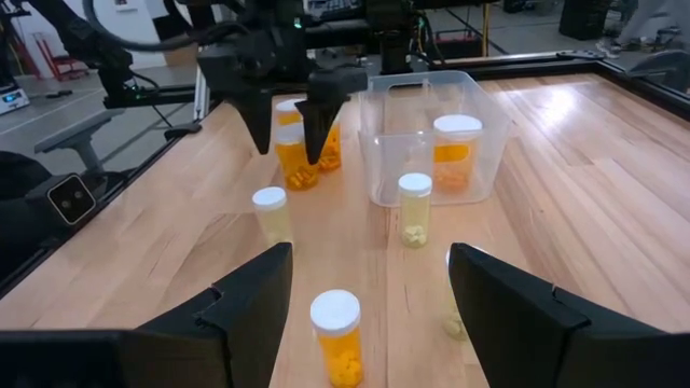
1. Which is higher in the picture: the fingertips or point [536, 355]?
the fingertips
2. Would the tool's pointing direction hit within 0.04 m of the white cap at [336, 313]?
no
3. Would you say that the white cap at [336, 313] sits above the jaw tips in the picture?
no
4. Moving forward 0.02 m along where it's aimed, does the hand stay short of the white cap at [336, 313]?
yes
